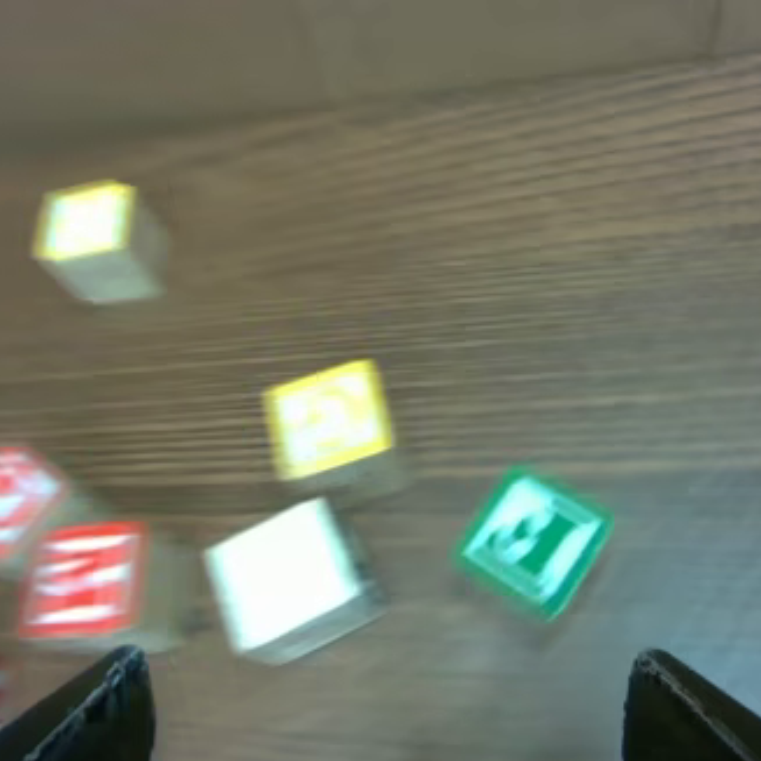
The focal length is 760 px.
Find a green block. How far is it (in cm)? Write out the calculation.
Position in the image: (538, 531)
Endpoints: (482, 510), (588, 573)
Size in the image = sqrt((588 - 482)^2 + (573 - 510)^2) = 123 px
Real size ≈ 2.9 cm
Distance from the camera = focal length * real size / size in the image = 760 * 2.9 / 123 = 17.9 cm
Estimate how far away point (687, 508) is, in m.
0.208
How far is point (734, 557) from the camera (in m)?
0.200
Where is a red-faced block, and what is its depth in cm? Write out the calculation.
Position in the image: (108, 585)
Endpoints: (24, 586), (194, 586)
Size in the image = 194 - 24 = 170 px
Real size ≈ 4.7 cm
Distance from the camera = focal length * real size / size in the image = 760 * 4.7 / 170 = 21.0 cm
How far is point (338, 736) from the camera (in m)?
0.205
